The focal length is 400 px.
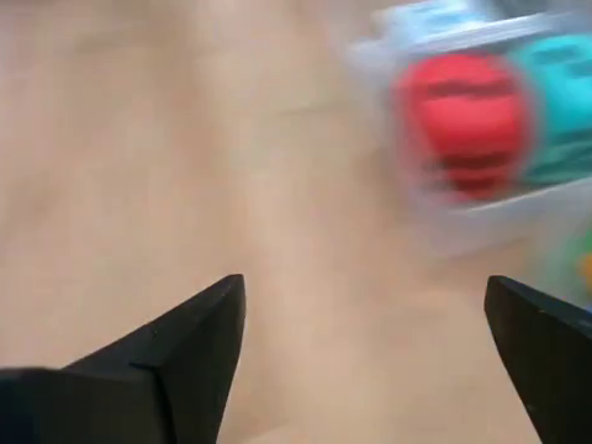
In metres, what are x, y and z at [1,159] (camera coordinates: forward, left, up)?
(0.357, 0.247, 0.052)

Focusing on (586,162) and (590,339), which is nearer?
(590,339)

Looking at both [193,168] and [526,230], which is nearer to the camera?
[526,230]

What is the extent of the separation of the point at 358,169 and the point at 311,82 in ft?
0.361

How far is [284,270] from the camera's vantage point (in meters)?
0.286

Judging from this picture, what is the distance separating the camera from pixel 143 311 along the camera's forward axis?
27.9 cm

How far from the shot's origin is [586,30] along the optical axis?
0.265 m

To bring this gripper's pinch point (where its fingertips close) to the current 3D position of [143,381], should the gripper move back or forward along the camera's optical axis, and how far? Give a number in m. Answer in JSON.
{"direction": "back", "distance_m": 0.048}

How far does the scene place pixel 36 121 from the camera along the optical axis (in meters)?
0.376

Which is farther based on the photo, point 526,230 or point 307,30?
point 307,30

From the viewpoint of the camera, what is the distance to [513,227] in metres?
0.287

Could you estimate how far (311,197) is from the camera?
315 millimetres

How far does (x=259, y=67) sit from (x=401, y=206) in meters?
0.202

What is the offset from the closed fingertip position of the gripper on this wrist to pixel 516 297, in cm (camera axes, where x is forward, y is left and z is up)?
(-2.1, -3.0, 0.2)

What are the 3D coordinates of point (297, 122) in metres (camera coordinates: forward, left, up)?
(0.355, -0.002, 0.088)

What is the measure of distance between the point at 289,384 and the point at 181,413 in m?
0.189

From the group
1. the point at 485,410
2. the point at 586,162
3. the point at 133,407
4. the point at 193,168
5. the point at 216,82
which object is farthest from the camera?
the point at 216,82

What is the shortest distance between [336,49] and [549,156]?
23.1 cm

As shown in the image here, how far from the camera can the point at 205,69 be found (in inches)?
15.58

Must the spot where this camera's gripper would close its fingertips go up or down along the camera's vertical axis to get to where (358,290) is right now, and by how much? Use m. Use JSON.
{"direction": "down", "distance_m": 0.028}

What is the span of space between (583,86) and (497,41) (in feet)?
0.240

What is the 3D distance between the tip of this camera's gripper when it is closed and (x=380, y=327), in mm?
164

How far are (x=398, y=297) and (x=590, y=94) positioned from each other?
17.9cm

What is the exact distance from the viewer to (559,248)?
0.275 metres

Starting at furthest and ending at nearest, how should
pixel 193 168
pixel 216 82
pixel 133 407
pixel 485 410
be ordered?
pixel 216 82, pixel 193 168, pixel 485 410, pixel 133 407

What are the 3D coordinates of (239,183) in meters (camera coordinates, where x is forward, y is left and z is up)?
(0.327, 0.044, 0.031)

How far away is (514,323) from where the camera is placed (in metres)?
0.088
